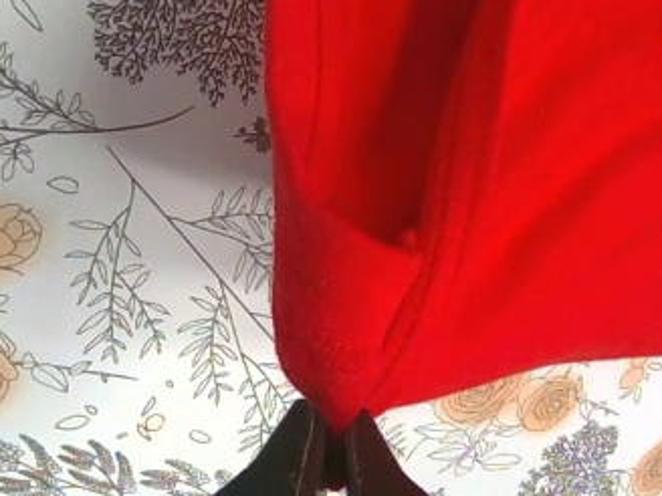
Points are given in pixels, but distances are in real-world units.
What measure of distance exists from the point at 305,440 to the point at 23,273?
10.6cm

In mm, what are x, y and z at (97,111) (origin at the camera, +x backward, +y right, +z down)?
(-184, -53, -31)

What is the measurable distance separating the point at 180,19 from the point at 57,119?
1.40 inches

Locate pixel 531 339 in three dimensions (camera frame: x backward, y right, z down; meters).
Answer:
(-0.270, 0.069, 0.032)

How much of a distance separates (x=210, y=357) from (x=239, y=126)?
2.71 inches

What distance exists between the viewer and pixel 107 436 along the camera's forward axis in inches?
8.83

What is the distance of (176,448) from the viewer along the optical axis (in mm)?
237

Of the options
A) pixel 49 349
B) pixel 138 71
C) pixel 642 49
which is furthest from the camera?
pixel 642 49

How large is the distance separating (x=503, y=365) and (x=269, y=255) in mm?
102

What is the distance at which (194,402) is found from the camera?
0.762 feet

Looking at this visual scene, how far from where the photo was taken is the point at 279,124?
190mm

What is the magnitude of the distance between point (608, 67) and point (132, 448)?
0.573 feet

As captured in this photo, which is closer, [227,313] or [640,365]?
[227,313]

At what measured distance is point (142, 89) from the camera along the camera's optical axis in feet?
0.609

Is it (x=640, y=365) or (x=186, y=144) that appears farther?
(x=640, y=365)

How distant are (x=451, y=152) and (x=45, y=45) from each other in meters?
0.101

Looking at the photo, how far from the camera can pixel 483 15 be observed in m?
0.200

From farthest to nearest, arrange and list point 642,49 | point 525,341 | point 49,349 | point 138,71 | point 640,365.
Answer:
point 640,365 → point 525,341 → point 642,49 → point 49,349 → point 138,71

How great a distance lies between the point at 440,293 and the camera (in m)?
0.230

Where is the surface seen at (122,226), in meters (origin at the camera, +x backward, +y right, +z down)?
(-0.198, -0.052, -0.005)

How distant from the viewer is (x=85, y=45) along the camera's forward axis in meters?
0.176

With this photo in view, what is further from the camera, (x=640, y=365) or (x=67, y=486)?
(x=640, y=365)

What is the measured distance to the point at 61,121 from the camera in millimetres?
181
